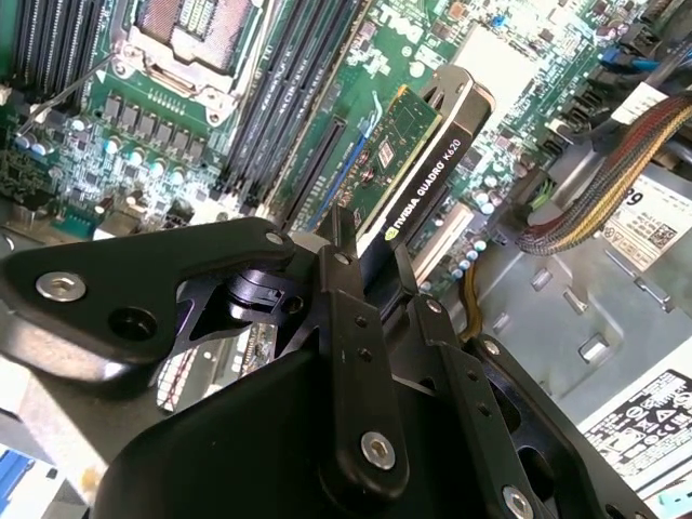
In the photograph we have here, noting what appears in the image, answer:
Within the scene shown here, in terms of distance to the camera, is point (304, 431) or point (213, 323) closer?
point (304, 431)

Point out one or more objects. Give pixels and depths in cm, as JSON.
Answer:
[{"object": "gpu", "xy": [424, 162], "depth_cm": 12.5}]

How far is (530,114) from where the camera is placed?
26.4 cm

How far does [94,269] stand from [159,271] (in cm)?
1.1

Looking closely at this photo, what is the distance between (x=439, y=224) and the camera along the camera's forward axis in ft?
0.948

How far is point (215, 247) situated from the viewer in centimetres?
9.5

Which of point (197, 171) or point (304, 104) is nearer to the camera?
point (304, 104)

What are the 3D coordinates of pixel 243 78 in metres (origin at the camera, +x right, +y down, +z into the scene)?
(-0.058, -0.104, 0.245)

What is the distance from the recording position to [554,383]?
219 mm

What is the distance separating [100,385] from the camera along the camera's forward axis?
6.3 cm

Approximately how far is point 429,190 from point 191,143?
0.620 feet

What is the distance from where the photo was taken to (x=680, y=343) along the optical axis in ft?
0.573

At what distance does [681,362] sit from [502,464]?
158mm

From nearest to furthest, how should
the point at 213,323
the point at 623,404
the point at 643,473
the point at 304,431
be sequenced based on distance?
the point at 304,431 → the point at 213,323 → the point at 623,404 → the point at 643,473

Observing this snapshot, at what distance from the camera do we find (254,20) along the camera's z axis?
0.754 ft

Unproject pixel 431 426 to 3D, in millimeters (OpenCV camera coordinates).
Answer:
(17, 32, 82)

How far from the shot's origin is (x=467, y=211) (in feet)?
0.927

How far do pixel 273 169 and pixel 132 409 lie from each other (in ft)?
0.737
